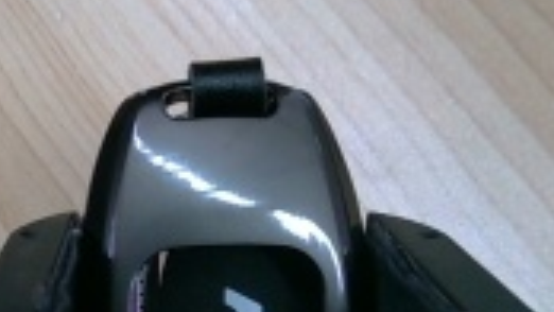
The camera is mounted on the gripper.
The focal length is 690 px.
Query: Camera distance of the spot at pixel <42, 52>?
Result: About 18.6 cm.
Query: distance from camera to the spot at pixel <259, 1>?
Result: Approximately 19.1 cm.
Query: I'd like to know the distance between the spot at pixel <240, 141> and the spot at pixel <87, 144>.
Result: Close to 9.8 cm.
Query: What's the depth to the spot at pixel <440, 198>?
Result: Roughly 18.0 cm.
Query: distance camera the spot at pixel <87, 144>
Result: Around 18.0 cm.
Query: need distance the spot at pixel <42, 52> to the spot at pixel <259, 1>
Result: Best guess: 6.0 cm.
